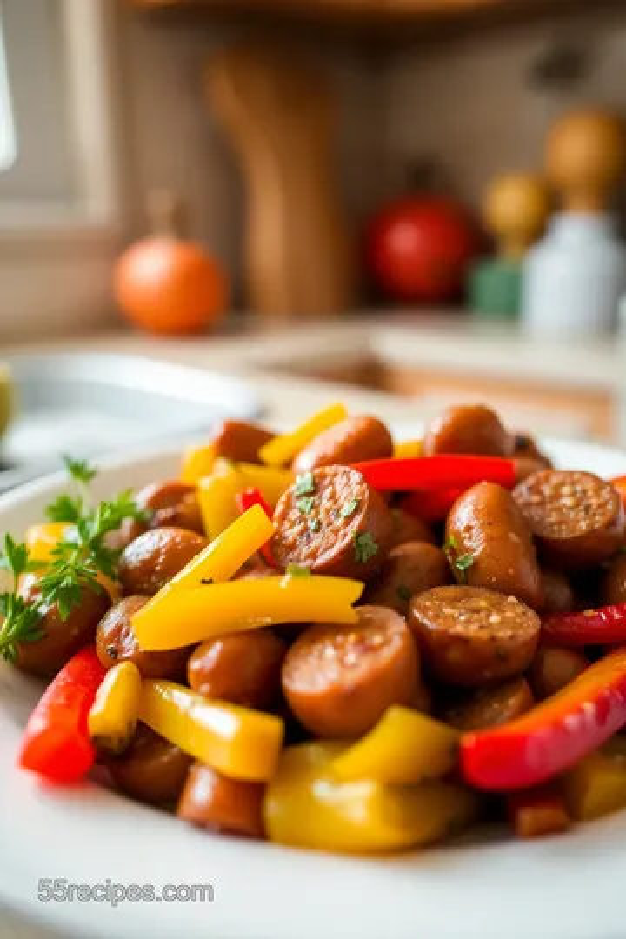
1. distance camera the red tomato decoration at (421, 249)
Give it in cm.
113.3 centimetres
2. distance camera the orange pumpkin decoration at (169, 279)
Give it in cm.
94.6 centimetres
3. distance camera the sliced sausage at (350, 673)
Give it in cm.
33.6 centimetres
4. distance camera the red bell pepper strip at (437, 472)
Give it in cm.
42.1 centimetres
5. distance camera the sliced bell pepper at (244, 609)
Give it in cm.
35.8 centimetres
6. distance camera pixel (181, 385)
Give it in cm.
78.4 centimetres
